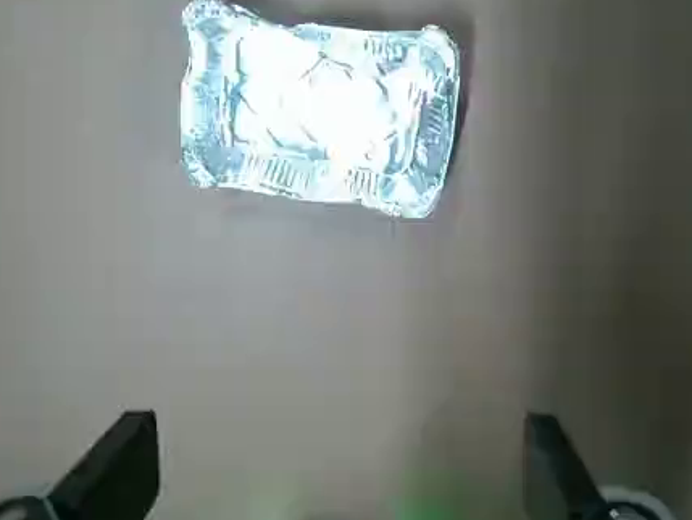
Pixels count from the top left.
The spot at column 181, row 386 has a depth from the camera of 26 in.
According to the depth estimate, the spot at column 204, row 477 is 28 in from the camera.
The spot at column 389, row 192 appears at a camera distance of 21 in.
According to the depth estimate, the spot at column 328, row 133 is 21 in from the camera.
